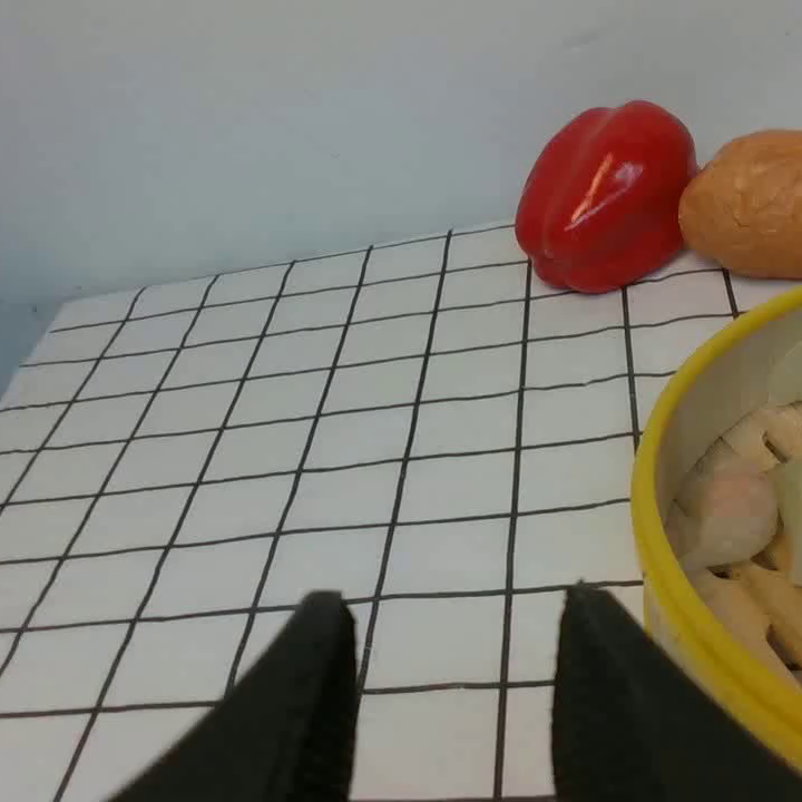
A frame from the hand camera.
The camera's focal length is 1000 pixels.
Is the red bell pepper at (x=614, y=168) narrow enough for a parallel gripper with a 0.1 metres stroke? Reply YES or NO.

YES.

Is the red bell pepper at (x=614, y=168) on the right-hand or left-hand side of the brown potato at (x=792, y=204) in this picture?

left

